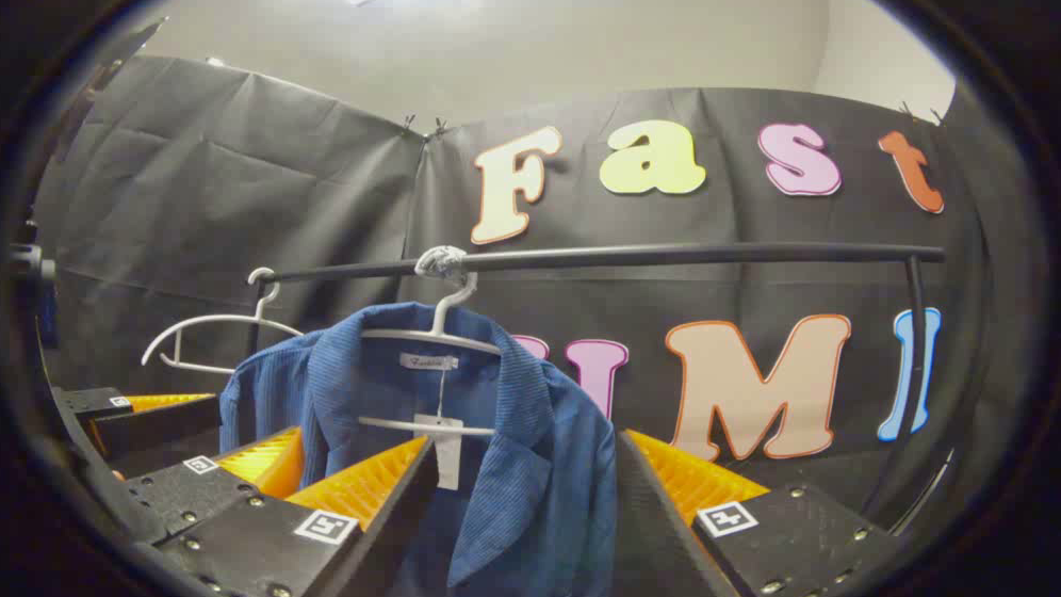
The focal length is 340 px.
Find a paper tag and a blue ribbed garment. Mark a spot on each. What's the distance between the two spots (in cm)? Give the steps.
Paper tag: pixel (419, 361), depth ≈ 28.6 cm
Blue ribbed garment: pixel (551, 511), depth ≈ 27.1 cm
Difference across the image ≈ 20.9 cm
Depth difference = 28.6 − 27.1 = 1.5 cm
Total distance = √(difference across the image² + depth difference²) = √(20.9² + 1.5²) = 21.0 cm
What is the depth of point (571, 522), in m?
0.28
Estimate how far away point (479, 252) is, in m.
0.82
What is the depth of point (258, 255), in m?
0.59
